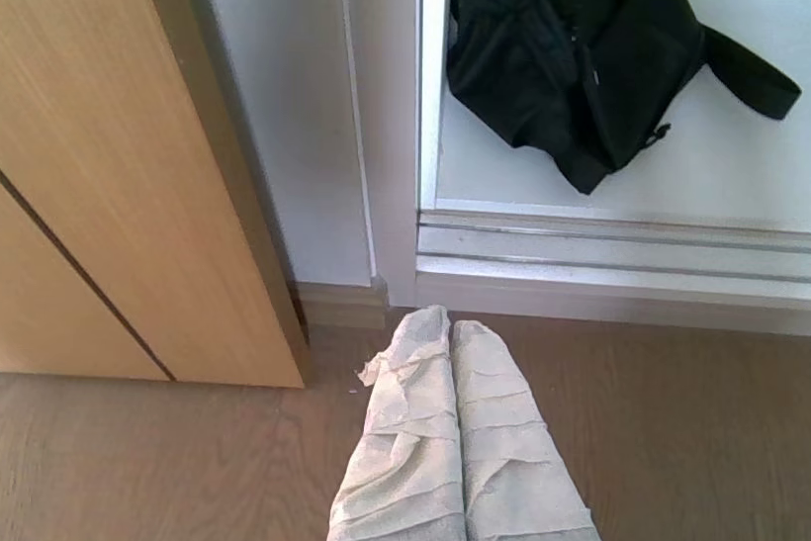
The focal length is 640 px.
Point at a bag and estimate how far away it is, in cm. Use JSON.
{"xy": [573, 65], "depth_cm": 70.7}
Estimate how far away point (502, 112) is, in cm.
74.0
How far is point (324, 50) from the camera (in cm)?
44.7
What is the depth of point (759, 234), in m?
0.74
